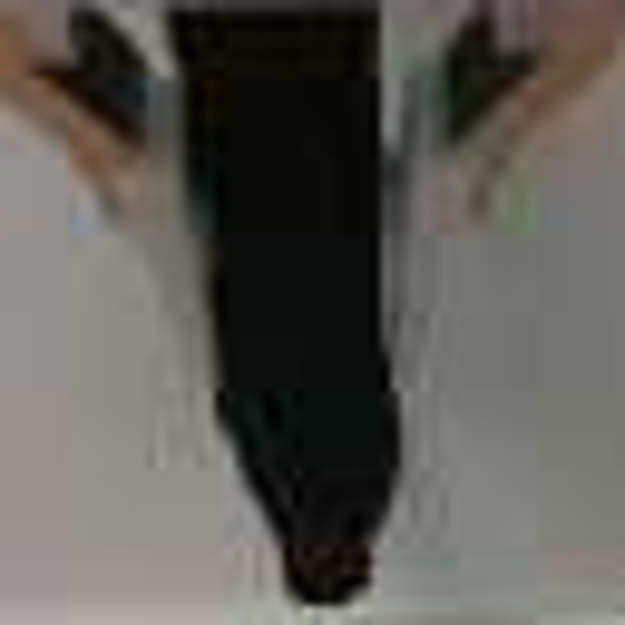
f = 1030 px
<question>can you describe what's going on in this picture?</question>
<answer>it's a blurry, close-up view with a long, very dark object running down the middle from the top edge. gripper parts in orange, grey and black come in from both upper corners, with a pale finger on each side of the dark object. the background is a plain, light grey surface.</answer>
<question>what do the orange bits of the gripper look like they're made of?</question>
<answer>they look like they're made of plastic, though the photo is too blurry to be certain.</answer>
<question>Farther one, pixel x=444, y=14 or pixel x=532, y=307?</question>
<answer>Pixel x=532, y=307</answer>
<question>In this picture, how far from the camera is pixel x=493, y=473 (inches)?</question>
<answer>22.1 inches</answer>
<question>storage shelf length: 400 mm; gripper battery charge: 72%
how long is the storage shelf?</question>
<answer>the storage shelf is 400 mm long.</answer>
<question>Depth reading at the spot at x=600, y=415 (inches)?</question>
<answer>21.6 inches</answer>
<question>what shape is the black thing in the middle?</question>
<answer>it's long and fairly straight, tapering near the bottom to a narrow, blunt tip.</answer>
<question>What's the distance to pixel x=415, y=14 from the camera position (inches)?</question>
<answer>15.3 inches</answer>
